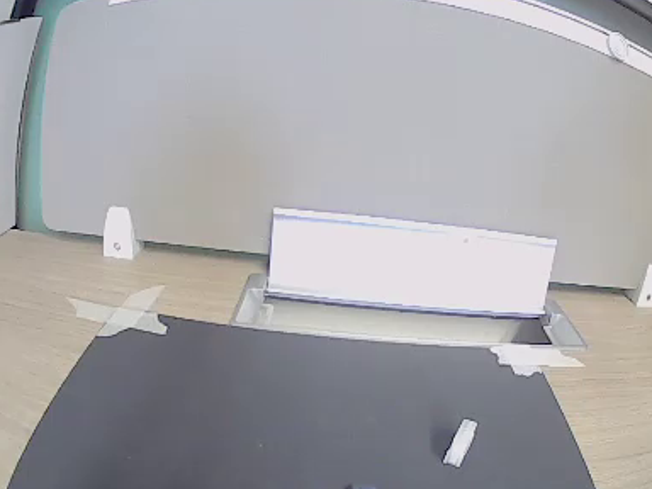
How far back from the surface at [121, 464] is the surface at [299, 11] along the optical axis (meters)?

0.190

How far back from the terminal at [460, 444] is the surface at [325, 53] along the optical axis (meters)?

0.168

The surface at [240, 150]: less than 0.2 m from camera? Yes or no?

No

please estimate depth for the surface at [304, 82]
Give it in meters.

0.453

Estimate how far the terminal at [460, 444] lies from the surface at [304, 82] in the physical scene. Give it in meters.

0.355

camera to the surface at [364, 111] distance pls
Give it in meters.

0.460

